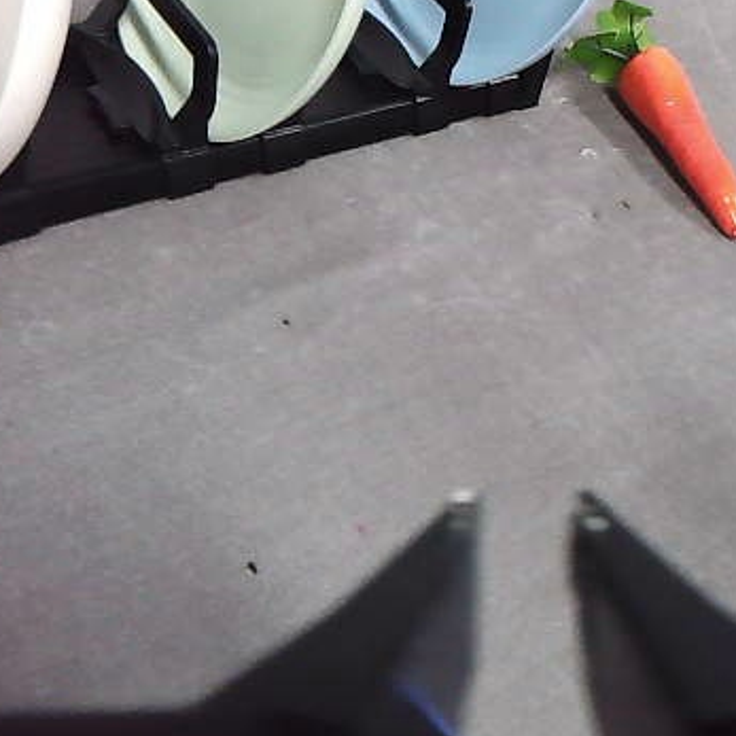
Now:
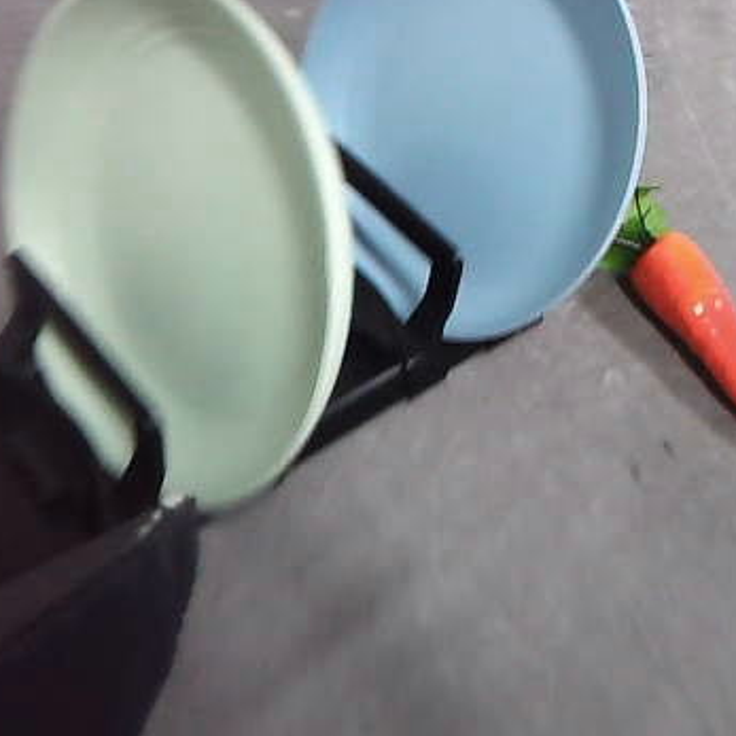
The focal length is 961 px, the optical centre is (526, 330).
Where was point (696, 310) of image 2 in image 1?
[667, 103]
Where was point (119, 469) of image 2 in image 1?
[174, 111]
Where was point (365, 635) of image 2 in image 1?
[356, 270]
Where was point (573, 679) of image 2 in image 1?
[519, 328]
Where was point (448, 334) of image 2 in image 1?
[454, 79]
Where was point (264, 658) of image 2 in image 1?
[273, 268]
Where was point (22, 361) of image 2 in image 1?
[107, 32]
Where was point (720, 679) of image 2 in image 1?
[639, 351]
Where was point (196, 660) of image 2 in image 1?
[219, 258]
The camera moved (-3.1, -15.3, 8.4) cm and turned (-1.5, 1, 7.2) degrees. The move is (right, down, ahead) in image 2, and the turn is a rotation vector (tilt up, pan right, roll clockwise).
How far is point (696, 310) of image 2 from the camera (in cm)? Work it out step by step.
Match in image 1: (667, 103)
Lens distortion: small
Corrected for the turn = (667, 103) rotated by (1.5, -1, -7.2) degrees = (620, 62)
Parallax in y = 62 - 310 = -248 px
Pixels from centre = 62 - 330 = -268 px
Depth = (focal length · move down - pixels from centre · move ahead) / parallax = (961 · (-15.3) - (-268) · 8.4) / (-248) = (-14703.3 - (-2251.2)) / (-248) = -12452.1 / (-248) = 50.2 cm
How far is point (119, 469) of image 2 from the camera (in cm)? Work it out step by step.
Match in image 1: (174, 111)
Lens distortion: small
Corrected for the turn = (174, 111) rotated by (1.5, -1, -7.2) degrees = (126, 130)
Parallax in y = 130 - 469 = -339 px
Pixels from centre = 130 - 330 = -200 px
Depth = (focal length · move down - pixels from centre · move ahead) / parallax = (961 · (-15.3) - (-200) · 8.4) / (-339) = (-14703.3 - (-1680)) / (-339) = -13023.3 / (-339) = 38.4 cm
